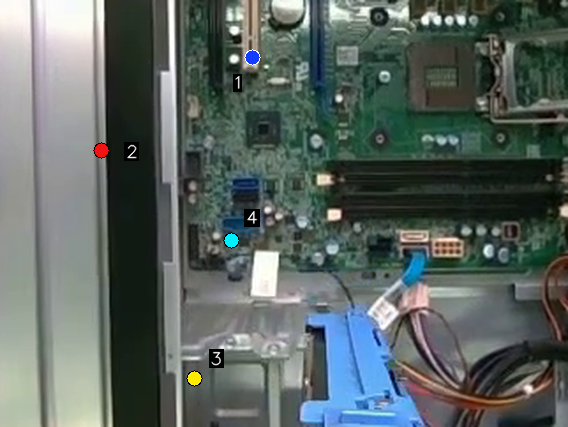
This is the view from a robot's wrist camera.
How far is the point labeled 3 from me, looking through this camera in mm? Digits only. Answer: 448
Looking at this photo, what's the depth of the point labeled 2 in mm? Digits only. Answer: 450
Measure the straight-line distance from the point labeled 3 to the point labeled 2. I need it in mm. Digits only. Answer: 157
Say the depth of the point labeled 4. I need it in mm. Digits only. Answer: 428
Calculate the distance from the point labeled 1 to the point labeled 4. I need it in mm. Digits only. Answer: 111
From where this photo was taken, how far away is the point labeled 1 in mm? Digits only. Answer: 412
